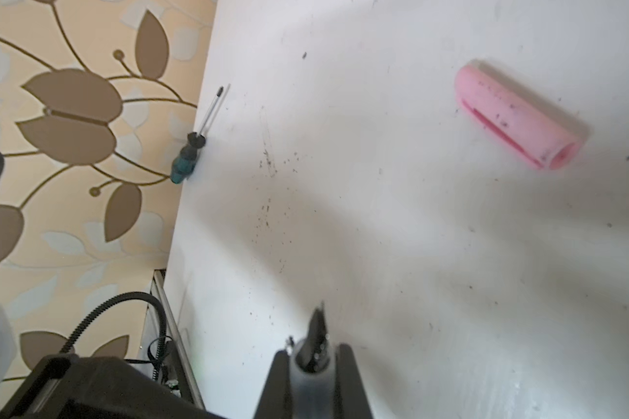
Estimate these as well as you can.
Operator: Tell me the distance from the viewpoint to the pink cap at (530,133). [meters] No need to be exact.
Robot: Approximately 0.12 m.
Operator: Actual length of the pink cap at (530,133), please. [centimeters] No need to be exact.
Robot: It's 6 cm long.
